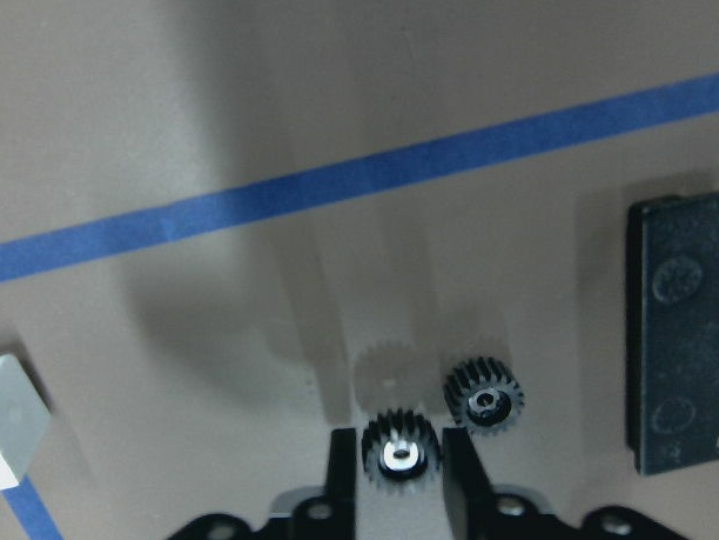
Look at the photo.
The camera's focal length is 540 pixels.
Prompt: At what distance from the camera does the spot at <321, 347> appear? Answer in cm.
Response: Around 15.8 cm.

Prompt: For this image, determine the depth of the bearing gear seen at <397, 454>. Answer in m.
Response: I'd estimate 0.161 m.

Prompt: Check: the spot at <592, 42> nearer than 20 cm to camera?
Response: yes

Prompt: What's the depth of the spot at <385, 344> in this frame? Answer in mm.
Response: 159 mm, roughly.

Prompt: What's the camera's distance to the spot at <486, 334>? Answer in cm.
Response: About 16.1 cm from the camera.

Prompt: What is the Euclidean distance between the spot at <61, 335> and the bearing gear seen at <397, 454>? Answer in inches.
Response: Looks like 4.0 in.

